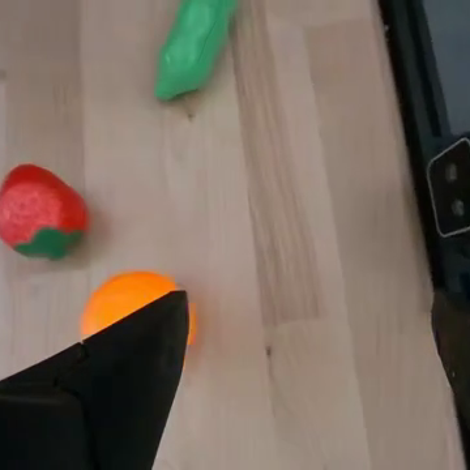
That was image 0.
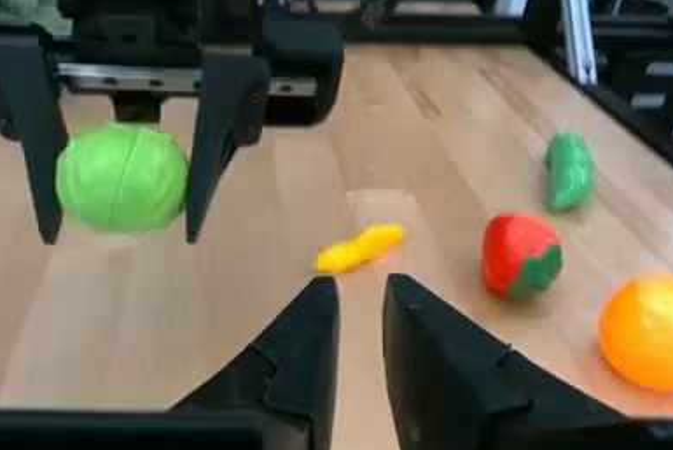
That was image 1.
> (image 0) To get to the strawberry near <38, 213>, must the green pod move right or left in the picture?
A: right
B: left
B
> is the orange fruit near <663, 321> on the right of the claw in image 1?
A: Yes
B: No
A
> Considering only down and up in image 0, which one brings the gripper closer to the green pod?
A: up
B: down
A
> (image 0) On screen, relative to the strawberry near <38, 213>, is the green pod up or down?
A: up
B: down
A
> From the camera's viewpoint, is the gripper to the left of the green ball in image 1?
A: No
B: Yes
A
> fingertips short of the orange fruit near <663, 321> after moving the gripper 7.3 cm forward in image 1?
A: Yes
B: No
A
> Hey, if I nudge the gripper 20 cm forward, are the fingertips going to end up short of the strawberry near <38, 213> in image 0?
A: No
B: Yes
A
